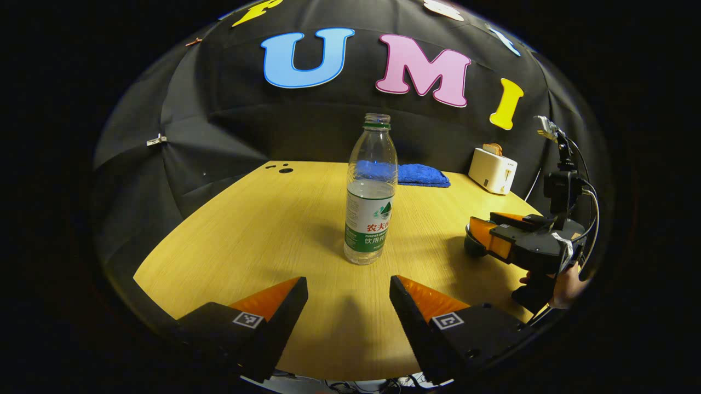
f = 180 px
1. How far would I have to move to get from point (473, 259) to point (272, 112) in a straight line? [millimeters]
720 millimetres
2. Could you estimate how far point (334, 173) is from the camera? [millimeters]
553 millimetres
3. Okay, how far behind point (327, 316) does point (374, 243) sit? [millimeters]
61 millimetres
4. How do point (473, 259) and point (272, 112) compare, which is closer to the camera?
point (473, 259)
5. Distance of point (374, 243) relative to point (414, 155)? [millimeters]
499 millimetres
